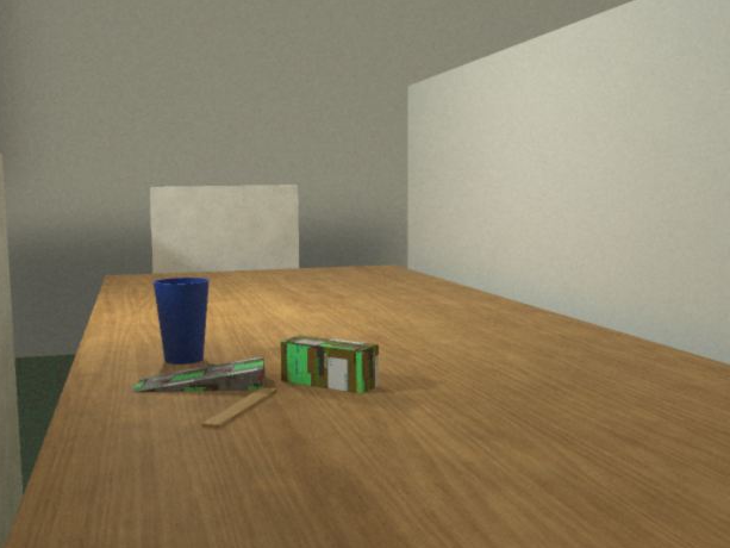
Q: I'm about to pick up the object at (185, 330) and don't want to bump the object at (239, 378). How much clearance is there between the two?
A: 66 mm.
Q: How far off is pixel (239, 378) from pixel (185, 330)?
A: 149 mm.
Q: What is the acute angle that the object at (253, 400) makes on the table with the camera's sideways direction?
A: 74 degrees.
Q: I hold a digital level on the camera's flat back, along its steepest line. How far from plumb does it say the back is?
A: 6 degrees.
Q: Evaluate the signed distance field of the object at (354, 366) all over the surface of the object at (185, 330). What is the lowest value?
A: 139 mm.
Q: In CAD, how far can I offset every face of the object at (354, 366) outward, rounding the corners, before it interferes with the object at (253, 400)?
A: 38 mm.
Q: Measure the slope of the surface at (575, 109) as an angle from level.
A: 90 degrees.
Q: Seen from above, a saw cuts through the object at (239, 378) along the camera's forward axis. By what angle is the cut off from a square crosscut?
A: 5 degrees.
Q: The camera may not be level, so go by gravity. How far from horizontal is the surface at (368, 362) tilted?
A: 90 degrees.
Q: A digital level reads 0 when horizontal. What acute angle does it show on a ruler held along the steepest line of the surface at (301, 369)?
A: 90 degrees.
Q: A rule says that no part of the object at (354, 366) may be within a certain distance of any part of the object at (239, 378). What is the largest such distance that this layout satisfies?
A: 19 mm.
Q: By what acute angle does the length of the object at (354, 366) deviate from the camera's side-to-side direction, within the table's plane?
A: 30 degrees.
